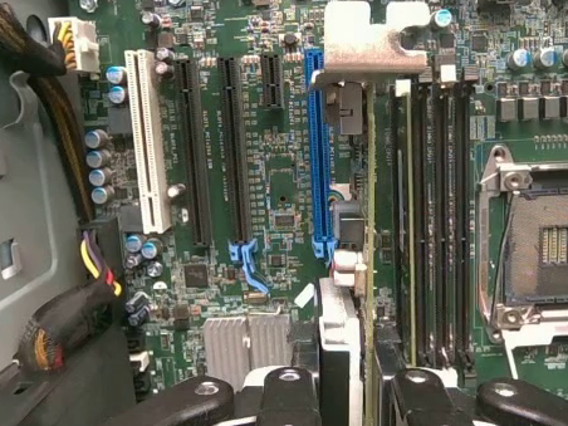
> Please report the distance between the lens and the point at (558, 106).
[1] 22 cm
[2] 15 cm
[1]
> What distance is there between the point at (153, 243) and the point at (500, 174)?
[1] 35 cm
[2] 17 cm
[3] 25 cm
[2]
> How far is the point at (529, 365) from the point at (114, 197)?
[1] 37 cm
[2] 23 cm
[2]
